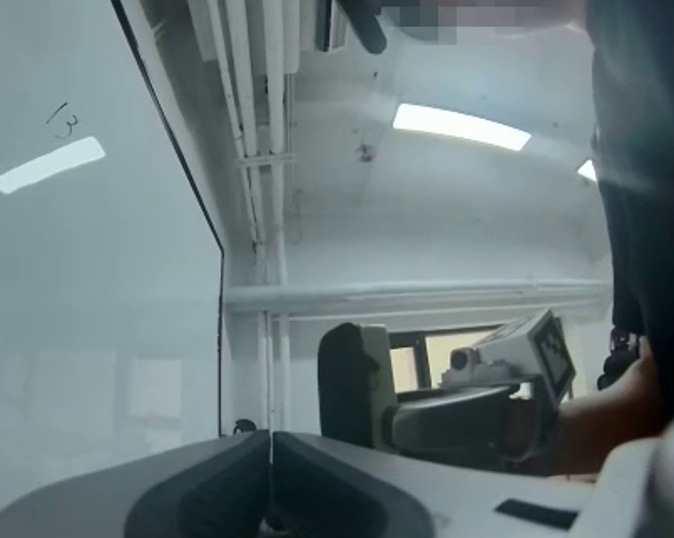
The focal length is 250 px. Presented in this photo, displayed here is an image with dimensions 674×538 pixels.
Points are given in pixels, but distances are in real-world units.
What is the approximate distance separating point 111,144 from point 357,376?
35.8 cm

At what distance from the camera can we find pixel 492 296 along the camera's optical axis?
2.82 m

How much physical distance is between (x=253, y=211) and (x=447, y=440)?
2.21 meters

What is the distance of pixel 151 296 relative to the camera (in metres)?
0.30

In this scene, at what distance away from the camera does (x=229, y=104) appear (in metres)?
1.25

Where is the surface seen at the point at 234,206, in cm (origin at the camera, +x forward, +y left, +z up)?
(254.3, 105.8, 70.1)

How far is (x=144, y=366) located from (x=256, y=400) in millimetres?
1980

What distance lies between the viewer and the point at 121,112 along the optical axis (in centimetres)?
23.1

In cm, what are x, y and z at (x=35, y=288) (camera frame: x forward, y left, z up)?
(10.6, 22.3, -0.5)

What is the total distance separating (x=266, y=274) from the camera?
2.43 meters

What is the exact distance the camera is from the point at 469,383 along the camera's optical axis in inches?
7.97

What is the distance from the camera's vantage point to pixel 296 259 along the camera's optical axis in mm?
2661

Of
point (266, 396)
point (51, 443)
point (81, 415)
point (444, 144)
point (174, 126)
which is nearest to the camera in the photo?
point (51, 443)

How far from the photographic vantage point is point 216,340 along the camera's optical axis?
62.4 centimetres

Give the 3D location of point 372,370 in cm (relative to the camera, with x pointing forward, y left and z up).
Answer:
(13.5, -2.1, -5.5)

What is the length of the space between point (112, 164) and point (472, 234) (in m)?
3.85

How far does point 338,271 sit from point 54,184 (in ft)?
8.49

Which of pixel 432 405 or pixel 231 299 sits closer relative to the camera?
pixel 432 405

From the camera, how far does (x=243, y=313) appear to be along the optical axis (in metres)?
2.27

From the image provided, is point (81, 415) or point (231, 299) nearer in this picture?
point (81, 415)

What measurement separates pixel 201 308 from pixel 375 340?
515 millimetres

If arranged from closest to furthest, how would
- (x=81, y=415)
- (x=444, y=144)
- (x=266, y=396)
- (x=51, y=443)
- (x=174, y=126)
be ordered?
(x=51, y=443)
(x=81, y=415)
(x=174, y=126)
(x=266, y=396)
(x=444, y=144)

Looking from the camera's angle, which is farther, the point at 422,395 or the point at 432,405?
the point at 422,395
